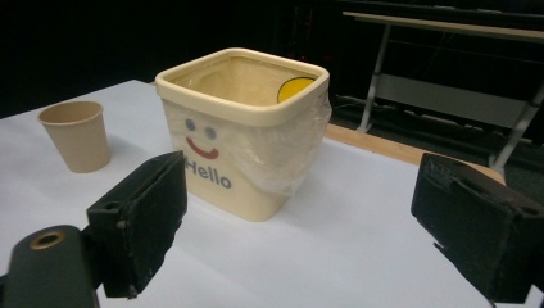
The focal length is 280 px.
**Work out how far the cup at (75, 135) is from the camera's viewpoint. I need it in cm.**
34.8 cm

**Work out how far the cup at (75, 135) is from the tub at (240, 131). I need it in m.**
0.235 m

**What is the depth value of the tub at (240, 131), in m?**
0.259 m

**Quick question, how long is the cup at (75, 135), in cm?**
10.0 cm

